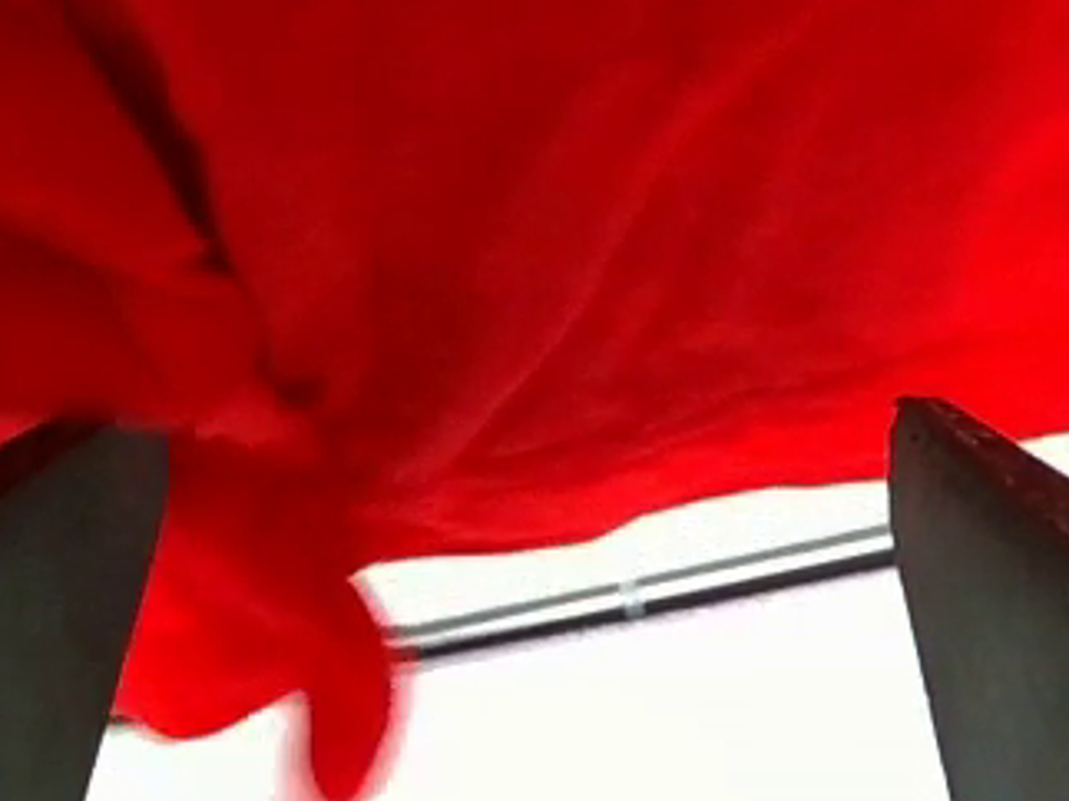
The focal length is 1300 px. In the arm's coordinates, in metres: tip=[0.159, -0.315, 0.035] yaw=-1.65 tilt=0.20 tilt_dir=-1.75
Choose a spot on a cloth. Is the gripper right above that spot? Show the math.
Cloth: pixel (478, 1)
Where the gripper would land: (511, 376)
Error right in the image ≈ 0.000 m
Error up in the image ≈ 0.049 m
Image right, in the arm's axes = (cos(yaw), sin(yaw)) = (cos(-1.65), sin(-1.65)) = (-0.079, -0.997)
Image up, in the arm's axes = (-sin(yaw), cos(yaw)) = (0.997, -0.079)
Move = error right · image right + error up · image up = 0.000 · (-0.079, -0.997) + 0.049 · (0.997, -0.079) = (0.049, -0.004) m
Goal = tip + move = (0.159, -0.315) + (0.049, -0.004) = (0.208, -0.319) m
Length of the move = √(0.049² + (-0.004)²) = 0.049 m
Lined up (within 0.02 m)? 0.049 ≥ 0.02, so no
